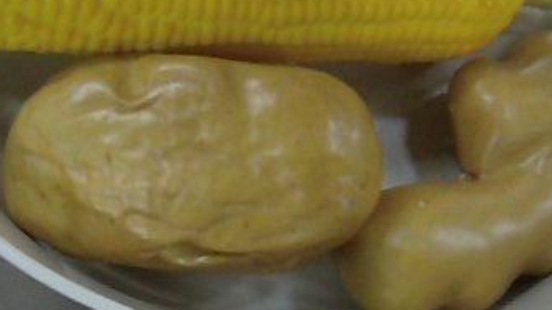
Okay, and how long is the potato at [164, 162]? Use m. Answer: 0.09
